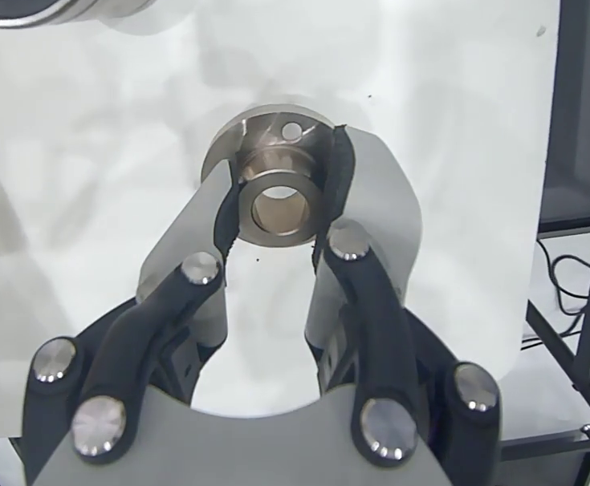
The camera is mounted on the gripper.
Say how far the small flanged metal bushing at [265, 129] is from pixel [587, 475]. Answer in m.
Approximately 1.64 m.
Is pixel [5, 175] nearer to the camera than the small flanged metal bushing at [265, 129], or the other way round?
The small flanged metal bushing at [265, 129] sits closer.
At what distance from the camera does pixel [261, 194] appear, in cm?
Pixel [261, 194] sits about 12 cm away.
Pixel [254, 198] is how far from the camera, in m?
Pixel [254, 198] sits about 0.12 m away.
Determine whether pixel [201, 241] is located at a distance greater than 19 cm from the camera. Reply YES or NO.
NO.
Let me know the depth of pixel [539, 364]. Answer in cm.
111 cm from the camera.
